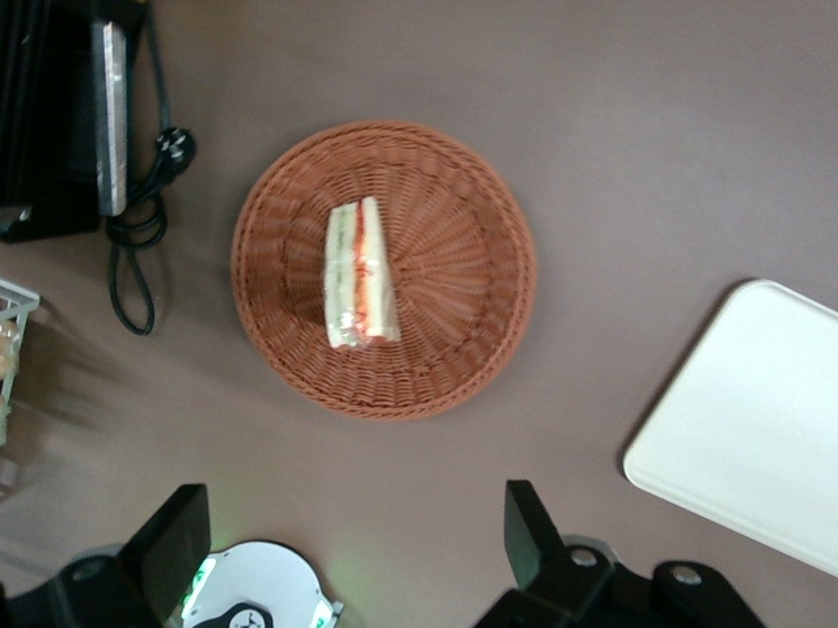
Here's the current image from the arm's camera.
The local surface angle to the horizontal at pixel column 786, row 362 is 0 deg.
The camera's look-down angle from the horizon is 74 deg.
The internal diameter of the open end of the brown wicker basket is 0.273 m.
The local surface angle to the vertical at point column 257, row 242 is 24 deg.
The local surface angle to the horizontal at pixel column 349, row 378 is 53 deg.
